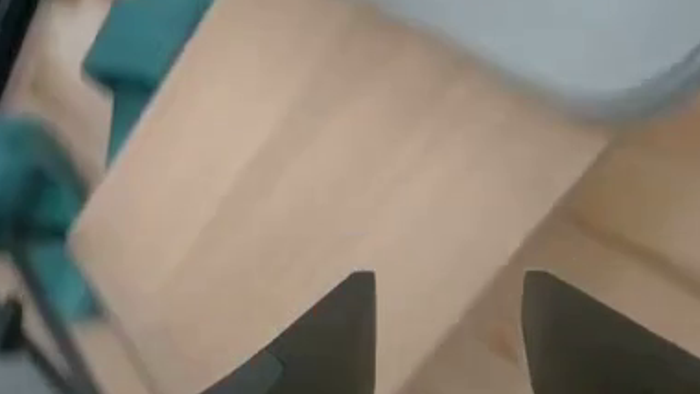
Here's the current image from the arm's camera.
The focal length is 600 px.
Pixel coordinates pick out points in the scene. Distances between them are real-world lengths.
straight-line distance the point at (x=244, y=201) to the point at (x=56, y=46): 478 millimetres
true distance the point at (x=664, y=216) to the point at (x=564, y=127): 149 millimetres
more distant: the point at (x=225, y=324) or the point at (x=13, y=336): the point at (x=13, y=336)
